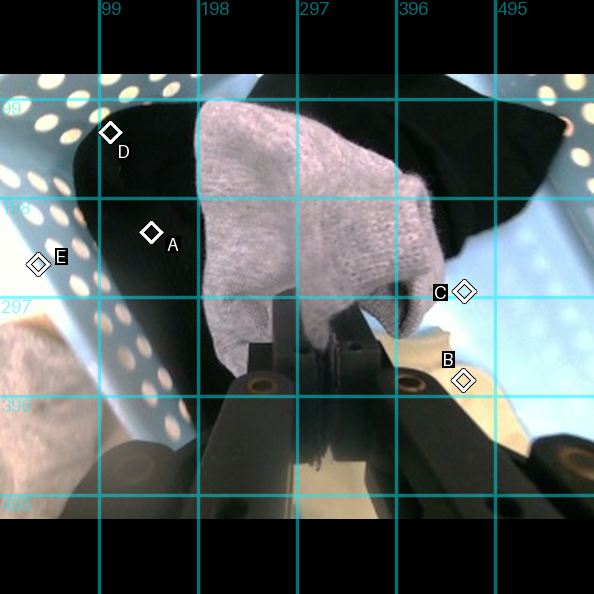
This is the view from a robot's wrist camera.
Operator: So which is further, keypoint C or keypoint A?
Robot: Keypoint C
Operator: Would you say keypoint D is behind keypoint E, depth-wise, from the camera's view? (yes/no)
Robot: Yes
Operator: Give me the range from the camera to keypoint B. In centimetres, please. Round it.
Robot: About 20 centimeters
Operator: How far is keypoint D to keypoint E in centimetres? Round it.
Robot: About 6 centimeters
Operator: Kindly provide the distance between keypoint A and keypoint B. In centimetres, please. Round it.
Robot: About 16 centimeters
